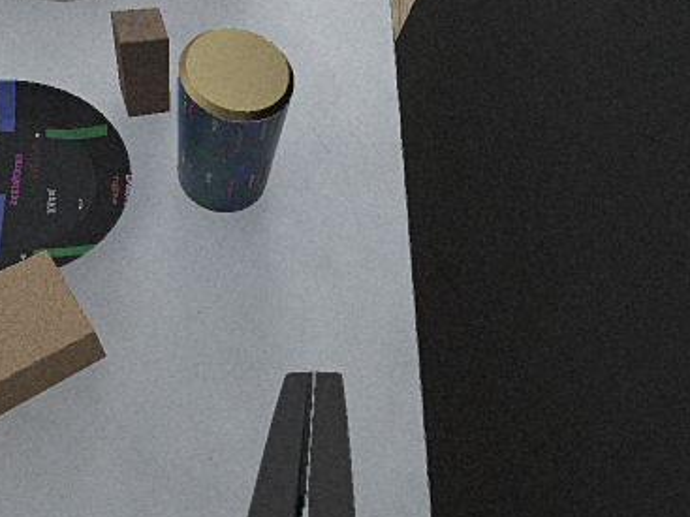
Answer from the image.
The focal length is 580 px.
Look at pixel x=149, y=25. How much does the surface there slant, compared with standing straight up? Around 90 degrees.
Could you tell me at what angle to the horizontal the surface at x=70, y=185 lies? Around 0 degrees.
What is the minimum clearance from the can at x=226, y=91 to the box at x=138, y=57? Around 0.033 m.
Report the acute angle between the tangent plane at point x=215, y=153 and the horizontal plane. Around 90 degrees.
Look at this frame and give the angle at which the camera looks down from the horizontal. Around 63 degrees.
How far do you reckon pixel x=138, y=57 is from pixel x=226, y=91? Around 0.100 m.
